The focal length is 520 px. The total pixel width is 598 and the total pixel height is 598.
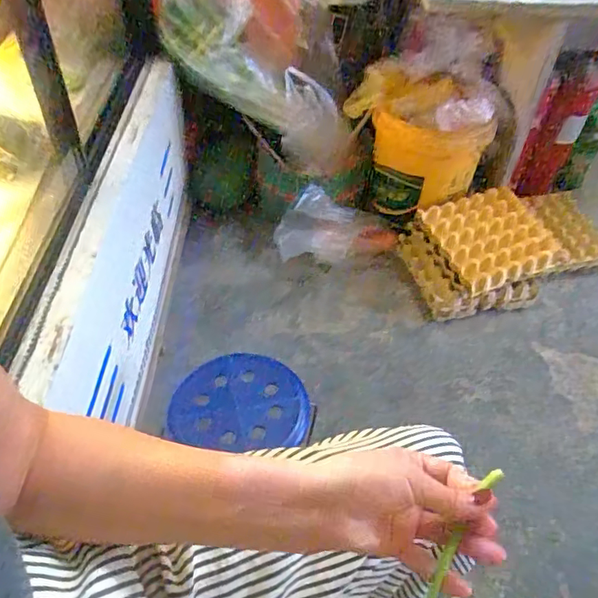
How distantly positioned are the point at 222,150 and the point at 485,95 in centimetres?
71.9

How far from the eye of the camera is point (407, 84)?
1385mm

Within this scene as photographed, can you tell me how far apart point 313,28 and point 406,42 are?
0.772 ft

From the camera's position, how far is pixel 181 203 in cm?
158.6

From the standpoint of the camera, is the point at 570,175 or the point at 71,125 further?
the point at 570,175

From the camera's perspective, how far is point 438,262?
1314 mm

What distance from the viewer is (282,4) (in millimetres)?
1320

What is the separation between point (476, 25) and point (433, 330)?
687 mm

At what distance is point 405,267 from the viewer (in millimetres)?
1407

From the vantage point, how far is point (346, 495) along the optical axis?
328 millimetres

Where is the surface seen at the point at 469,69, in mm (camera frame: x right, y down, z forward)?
(409, -546, 1315)

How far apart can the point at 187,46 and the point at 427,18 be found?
1.957 feet

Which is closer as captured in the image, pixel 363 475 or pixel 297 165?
pixel 363 475

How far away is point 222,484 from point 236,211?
1.34 metres

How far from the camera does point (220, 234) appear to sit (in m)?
1.62

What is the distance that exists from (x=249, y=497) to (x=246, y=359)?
23.14 inches

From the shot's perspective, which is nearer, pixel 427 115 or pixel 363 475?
pixel 363 475

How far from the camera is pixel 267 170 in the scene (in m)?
1.57

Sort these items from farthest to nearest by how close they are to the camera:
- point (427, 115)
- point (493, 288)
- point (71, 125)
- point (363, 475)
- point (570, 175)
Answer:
1. point (570, 175)
2. point (427, 115)
3. point (493, 288)
4. point (71, 125)
5. point (363, 475)

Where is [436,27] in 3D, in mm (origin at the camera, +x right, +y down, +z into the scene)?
(309, -603, 1235)

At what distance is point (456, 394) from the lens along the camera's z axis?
3.971 feet

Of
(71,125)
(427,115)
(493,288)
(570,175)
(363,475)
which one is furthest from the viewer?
(570,175)

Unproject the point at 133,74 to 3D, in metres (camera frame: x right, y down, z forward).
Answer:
(-0.449, -0.601, 1.480)
